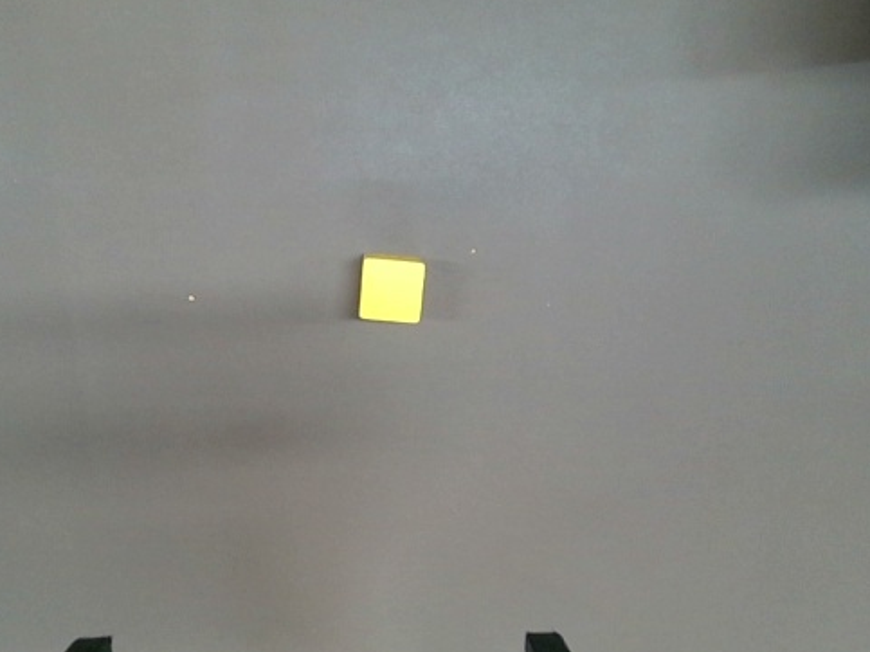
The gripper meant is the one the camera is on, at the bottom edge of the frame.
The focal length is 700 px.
To point right at the yellow block, I need to shift 1 inch to the right and 4 inches up.
Looking down the gripper's axis, the fingertips are behind the yellow block by 16 inches.
